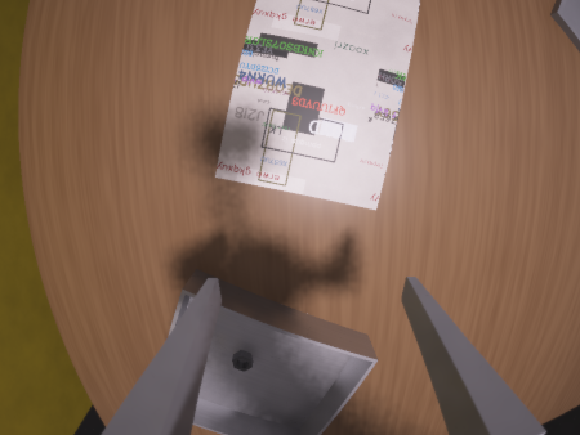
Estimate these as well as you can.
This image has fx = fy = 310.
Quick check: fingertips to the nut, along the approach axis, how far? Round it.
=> 7 centimeters
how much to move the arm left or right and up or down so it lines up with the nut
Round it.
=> 7 centimeters left and 16 centimeters down
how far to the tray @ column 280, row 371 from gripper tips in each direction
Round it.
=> 3 centimeters left, 17 centimeters down and 8 centimeters forward
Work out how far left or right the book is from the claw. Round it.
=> 1 centimeter right
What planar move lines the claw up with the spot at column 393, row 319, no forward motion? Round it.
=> 9 centimeters right and 12 centimeters down
